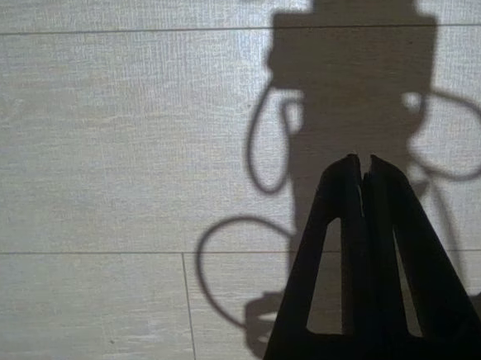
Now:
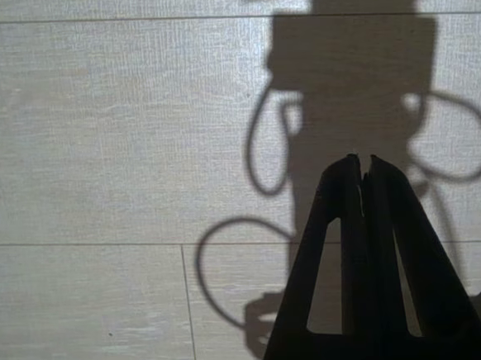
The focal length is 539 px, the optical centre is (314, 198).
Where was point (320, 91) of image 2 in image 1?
[320, 101]
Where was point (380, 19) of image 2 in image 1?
[380, 31]
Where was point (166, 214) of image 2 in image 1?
[167, 223]
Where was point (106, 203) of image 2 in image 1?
[108, 212]
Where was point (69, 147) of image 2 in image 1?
[72, 157]
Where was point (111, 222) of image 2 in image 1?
[112, 231]
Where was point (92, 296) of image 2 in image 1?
[93, 303]
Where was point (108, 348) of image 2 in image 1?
[110, 355]
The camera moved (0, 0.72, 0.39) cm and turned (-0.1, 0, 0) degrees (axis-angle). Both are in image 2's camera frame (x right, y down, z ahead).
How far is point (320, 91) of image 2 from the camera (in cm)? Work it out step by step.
Match in image 1: (320, 101)
Lens distortion: small
Corrected for the turn = (320, 101) rotated by (0.1, 0, 0) degrees = (320, 100)
Disparity in y = 100 - 91 = 9 px, too small to triangulate
Depth by eye: about 43.7 cm
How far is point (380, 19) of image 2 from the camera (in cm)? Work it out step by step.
Match in image 1: (380, 31)
Lens distortion: small
Corrected for the turn = (380, 31) rotated by (0.1, 0, 0) degrees = (380, 30)
Disparity in y = 30 - 19 = 11 px
Pixels from centre = 30 - 198 = -168 px
Depth = (focal length * move down - pixels from centre * move ahead) / disparity = (539 * 0.72 - (-168) * 0.39) / 11 = (388.08 - (-65.52)) / 11 = 453.6 / 11 = 41.2 cm
